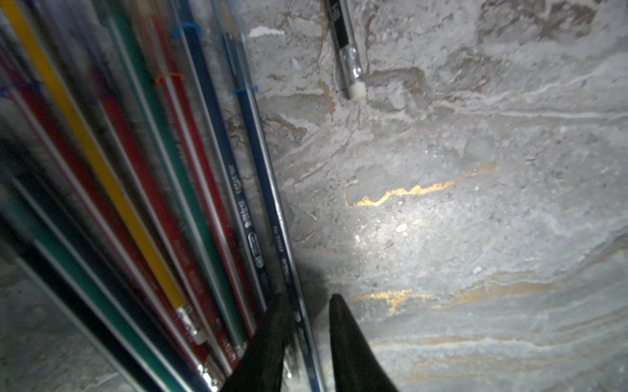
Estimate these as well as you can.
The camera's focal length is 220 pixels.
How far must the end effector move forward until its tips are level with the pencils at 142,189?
1.8 centimeters
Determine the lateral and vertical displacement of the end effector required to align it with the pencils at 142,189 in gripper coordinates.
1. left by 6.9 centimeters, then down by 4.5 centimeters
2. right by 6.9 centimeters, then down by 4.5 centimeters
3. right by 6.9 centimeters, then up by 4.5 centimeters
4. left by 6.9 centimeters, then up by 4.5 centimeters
4. left by 6.9 centimeters, then up by 4.5 centimeters
